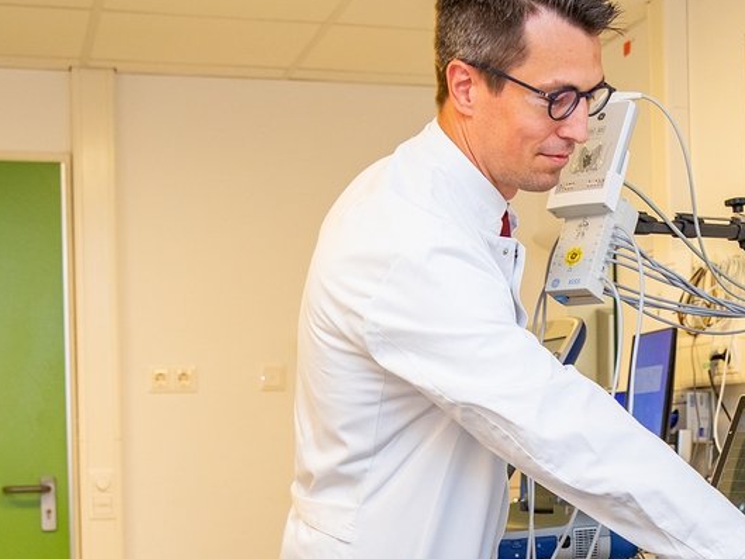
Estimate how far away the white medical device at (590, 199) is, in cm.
202.1
